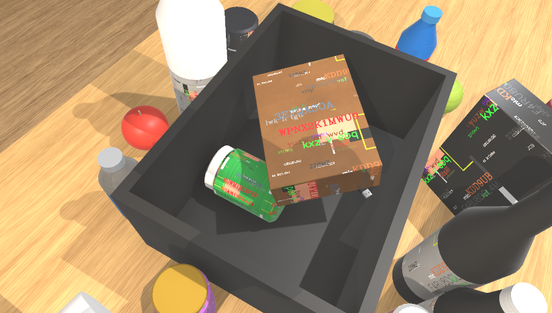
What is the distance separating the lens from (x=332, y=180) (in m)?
0.452

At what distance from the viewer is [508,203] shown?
19.43 inches

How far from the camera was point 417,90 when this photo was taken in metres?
0.571

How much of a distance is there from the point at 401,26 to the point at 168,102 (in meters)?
0.566

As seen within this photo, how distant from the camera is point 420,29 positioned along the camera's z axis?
0.595m

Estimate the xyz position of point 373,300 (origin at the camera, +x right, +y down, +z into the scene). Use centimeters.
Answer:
(9.6, 14.2, 35.4)

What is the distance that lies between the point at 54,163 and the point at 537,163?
70.3 cm

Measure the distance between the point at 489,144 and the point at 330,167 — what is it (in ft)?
0.733

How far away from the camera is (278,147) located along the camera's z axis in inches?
18.73

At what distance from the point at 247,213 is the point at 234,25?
33.3 centimetres

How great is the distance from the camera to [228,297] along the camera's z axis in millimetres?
506

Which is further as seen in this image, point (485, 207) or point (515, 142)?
point (515, 142)

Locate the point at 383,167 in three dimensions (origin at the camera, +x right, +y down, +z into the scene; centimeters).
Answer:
(19.0, 1.9, 63.4)

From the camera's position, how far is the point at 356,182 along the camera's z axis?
46.8cm

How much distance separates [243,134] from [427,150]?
0.320 metres

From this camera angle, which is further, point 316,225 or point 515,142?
point 316,225

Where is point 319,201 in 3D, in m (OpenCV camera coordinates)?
(0.072, 0.075, 0.590)

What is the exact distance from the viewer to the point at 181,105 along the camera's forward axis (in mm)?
575

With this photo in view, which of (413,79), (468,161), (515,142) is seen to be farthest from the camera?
(413,79)

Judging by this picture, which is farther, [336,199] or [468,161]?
[336,199]

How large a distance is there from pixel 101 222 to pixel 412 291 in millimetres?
465

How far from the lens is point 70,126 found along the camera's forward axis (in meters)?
0.635

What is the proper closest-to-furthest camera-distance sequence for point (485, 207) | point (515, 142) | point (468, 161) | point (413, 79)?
point (485, 207) → point (515, 142) → point (468, 161) → point (413, 79)
